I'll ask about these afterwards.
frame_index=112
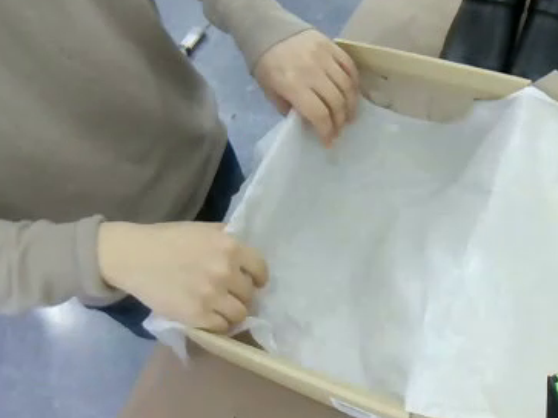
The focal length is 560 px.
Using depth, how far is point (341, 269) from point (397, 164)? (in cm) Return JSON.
{"estimate_cm": 13.9}
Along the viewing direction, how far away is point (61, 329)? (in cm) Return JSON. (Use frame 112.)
{"estimate_cm": 176.9}
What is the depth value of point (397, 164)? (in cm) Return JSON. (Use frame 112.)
{"estimate_cm": 61.1}
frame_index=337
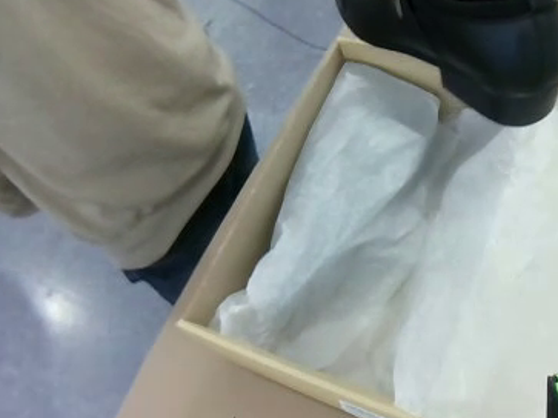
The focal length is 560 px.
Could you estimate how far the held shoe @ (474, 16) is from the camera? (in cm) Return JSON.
{"estimate_cm": 31.5}
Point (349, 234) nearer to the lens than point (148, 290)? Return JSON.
{"estimate": true}
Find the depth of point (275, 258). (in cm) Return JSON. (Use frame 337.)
{"estimate_cm": 47.8}
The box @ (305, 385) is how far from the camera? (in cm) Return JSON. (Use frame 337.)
{"estimate_cm": 41.5}
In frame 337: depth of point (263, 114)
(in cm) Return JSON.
{"estimate_cm": 188.6}
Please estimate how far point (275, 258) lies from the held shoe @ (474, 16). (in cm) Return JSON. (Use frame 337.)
{"estimate_cm": 26.0}
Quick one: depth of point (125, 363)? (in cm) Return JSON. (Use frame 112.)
{"estimate_cm": 164.9}
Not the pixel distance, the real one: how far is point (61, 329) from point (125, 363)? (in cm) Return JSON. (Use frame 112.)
{"estimate_cm": 29.2}
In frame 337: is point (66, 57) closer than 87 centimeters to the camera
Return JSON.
{"estimate": true}
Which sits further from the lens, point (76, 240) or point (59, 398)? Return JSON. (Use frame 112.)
{"estimate": "point (59, 398)"}
